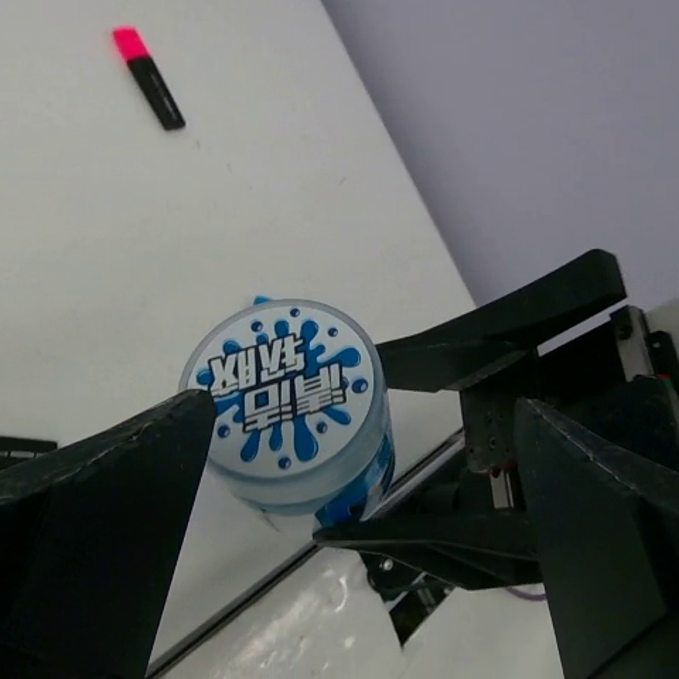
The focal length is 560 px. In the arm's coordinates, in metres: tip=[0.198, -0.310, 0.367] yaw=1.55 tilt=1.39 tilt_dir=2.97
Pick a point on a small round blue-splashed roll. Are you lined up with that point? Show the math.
Small round blue-splashed roll: at (289, 368)
Spot straight below the gripper: (324, 422)
Error right in the image ≈ -0.007 m
Error up in the image ≈ 0.019 m
Image right, in the arm's axes = (cos(yaw), sin(yaw)) = (cos(1.55), sin(1.55)) = (0.021, 1.000)
Image up, in the arm's axes = (-sin(yaw), cos(yaw)) = (-1.000, 0.021)
Move = error right × image right + error up × image up = -0.007 × (0.021, 1.000) + 0.019 × (-1.000, 0.021) = (-0.019, -0.007) m
Goal = tip + move = (0.198, -0.310) + (-0.019, -0.007) = (0.179, -0.317) m
Length of the move = √((-0.019)² + (-0.007)²) = 0.02025 m
Lined up (within 0.02 m)? 0.02025 ≥ 0.02, so no
